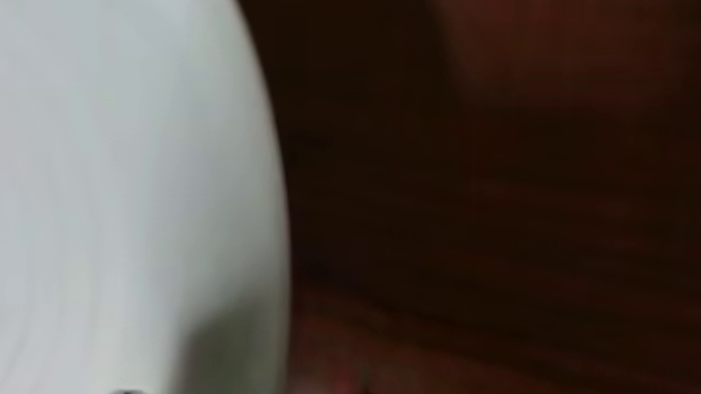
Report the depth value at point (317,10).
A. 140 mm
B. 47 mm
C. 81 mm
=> A
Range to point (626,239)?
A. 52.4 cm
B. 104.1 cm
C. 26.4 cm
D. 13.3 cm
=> D
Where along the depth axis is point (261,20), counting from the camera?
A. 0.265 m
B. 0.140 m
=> B
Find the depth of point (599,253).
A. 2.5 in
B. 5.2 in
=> B
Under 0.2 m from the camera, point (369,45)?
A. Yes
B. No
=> A
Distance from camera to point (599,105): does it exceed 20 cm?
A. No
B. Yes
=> A
